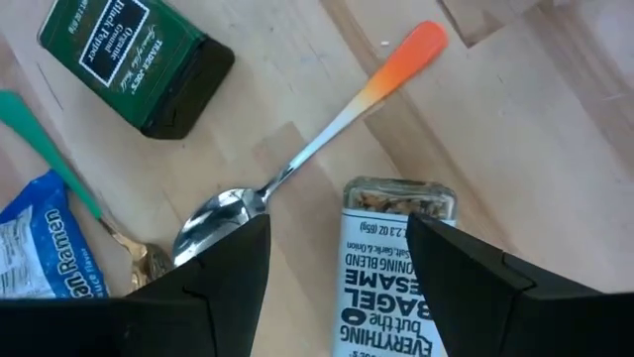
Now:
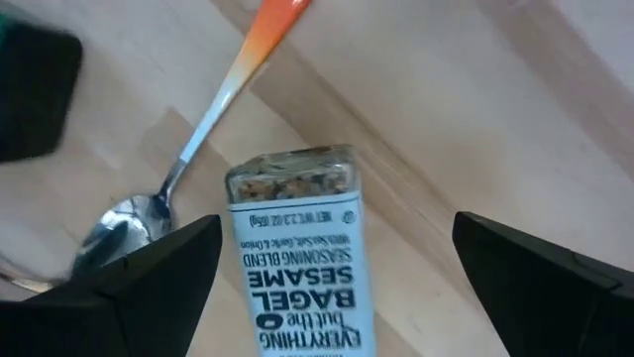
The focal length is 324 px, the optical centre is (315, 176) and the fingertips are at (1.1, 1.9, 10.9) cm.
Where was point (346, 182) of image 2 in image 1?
[446, 212]
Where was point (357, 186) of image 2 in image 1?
[454, 217]
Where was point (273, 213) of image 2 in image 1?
[382, 224]
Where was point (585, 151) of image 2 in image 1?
out of view
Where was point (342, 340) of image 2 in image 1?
[414, 348]
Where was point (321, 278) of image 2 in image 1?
[409, 288]
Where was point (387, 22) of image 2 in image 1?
[494, 88]
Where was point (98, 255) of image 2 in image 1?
[196, 232]
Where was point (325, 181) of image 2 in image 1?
[431, 207]
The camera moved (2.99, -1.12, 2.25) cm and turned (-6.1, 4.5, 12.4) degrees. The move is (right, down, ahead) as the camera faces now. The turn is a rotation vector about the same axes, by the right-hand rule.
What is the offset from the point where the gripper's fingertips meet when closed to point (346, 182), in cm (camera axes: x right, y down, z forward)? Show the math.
Match in image 1: (446, 212)
Lens distortion: small
Corrected for the turn = (446, 212) rotated by (6.1, -4.5, -12.4) degrees = (418, 152)
Shift in x = 418 - 346 = 72 px
Pixels from centre = 418 - 315 = 103 px
Depth = (focal length × move right - pixels from centre × move ahead) / shift = (324 × 2.99 - 103 × 2.25) / 72 = (968.76 - 231.75) / 72 = 737.01 / 72 = 10.2 cm
Right of the camera = (x - centre x) × depth / focal length = (346 - 315) × 10.2 / 324 = 1.0 cm
Down from the camera = (y - centre y) × depth / focal length = (182 - 176) × 10.2 / 324 = 0.2 cm
From the fingertips = (right, down, depth) - fingertips = (1.0, 0.2, 10.2) - (1.1, 1.9, 10.9) = (-0.1, -1.7, -0.7) cm
Would closing now pinch that exact spot? maybe
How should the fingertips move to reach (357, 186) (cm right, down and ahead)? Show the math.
Match in image 1: (454, 217)
Lens distortion: small
Corrected for the turn = (454, 217) rotated by (6.1, -4.5, -12.4) degrees = (426, 155)
Shift in x = 426 - 357 = 69 px
Pixels from centre = 426 - 315 = 111 px
Depth = (focal length × move right - pixels from centre × move ahead) / shift = (324 × 2.99 - 111 × 2.25) / 69 = (968.76 - 249.75) / 69 = 719.01 / 69 = 10.4 cm
Right of the camera = (x - centre x) × depth / focal length = (357 - 315) × 10.4 / 324 = 1.3 cm
Down from the camera = (y - centre y) × depth / focal length = (186 - 176) × 10.4 / 324 = 0.3 cm
From the fingertips = (right, down, depth) - fingertips = (1.3, 0.3, 10.4) - (1.1, 1.9, 10.9) = (0.2, -1.6, -0.5) cm
Would closing now pinch that exact spot? maybe
